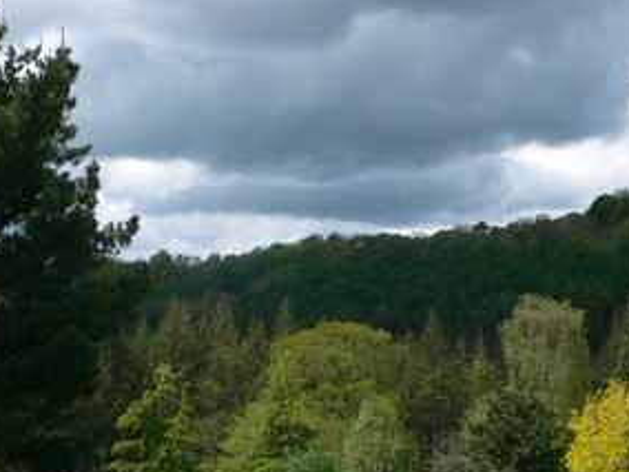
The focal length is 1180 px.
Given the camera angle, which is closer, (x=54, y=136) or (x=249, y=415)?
(x=54, y=136)

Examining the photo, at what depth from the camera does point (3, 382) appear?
24.2 metres

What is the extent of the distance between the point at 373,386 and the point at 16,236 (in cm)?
5626

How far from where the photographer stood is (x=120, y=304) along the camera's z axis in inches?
1022

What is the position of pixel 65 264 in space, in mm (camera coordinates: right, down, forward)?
(-5407, 624, 25352)

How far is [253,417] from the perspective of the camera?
7062 cm

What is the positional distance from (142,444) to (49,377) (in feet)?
120

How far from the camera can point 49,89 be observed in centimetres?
2492

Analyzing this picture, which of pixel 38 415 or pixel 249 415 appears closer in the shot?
pixel 38 415

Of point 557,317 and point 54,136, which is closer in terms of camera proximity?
point 54,136

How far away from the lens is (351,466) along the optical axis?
61661mm

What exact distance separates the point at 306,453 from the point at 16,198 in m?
40.1

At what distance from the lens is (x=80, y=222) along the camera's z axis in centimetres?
2544

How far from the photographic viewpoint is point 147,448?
60.5m

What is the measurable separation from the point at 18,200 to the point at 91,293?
2.53 m

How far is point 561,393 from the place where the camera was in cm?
7632

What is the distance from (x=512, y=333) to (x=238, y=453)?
22.1 m

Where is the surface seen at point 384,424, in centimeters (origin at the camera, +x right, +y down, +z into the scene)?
(368, 1004, 6326)

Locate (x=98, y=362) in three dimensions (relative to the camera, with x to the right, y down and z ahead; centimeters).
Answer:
(-483, 283, 2613)

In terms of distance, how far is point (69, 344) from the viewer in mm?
24442

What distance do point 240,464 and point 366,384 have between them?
16.3 metres
